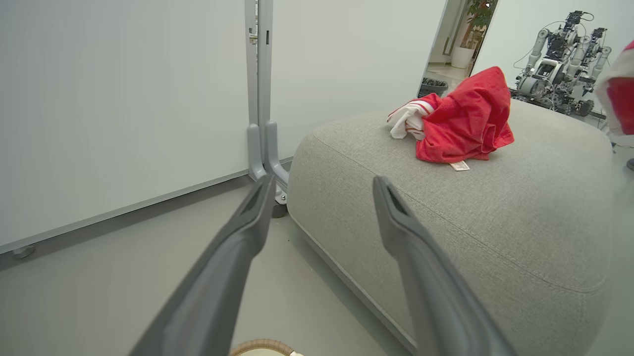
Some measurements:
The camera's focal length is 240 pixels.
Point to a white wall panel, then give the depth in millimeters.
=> <123, 99>, 503 millimeters
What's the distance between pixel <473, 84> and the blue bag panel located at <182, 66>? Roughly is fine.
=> No blue bag panel in this image.
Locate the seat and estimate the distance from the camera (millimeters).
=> <470, 212>, 325 millimeters
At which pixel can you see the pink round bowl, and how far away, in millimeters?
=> No pink round bowl in this image.
